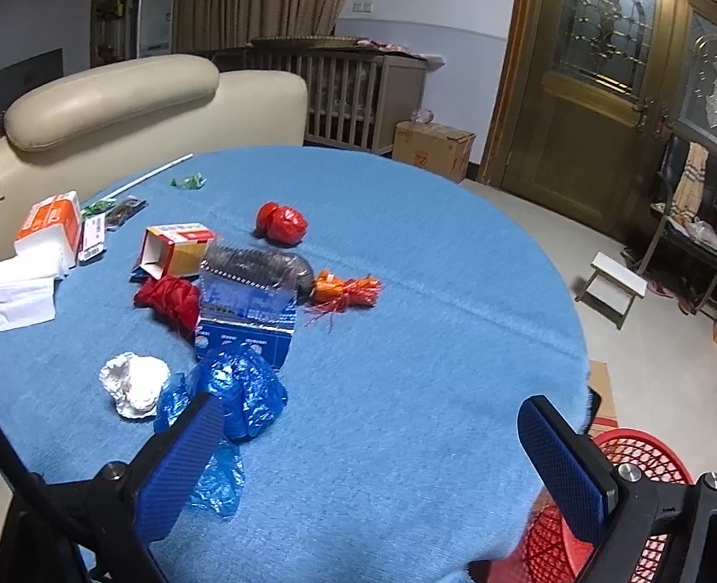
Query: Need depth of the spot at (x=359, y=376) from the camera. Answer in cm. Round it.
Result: Estimated at 31 cm.
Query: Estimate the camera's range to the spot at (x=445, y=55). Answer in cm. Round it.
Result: The camera is 209 cm from the spot at (x=445, y=55).
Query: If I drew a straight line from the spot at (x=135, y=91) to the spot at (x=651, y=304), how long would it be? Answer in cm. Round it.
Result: Around 237 cm, point to point.
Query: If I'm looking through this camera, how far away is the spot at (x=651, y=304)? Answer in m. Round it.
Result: About 1.50 m.
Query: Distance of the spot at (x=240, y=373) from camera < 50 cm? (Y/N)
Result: Y
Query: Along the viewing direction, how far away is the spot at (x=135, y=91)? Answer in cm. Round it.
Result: Somewhere near 53 cm.
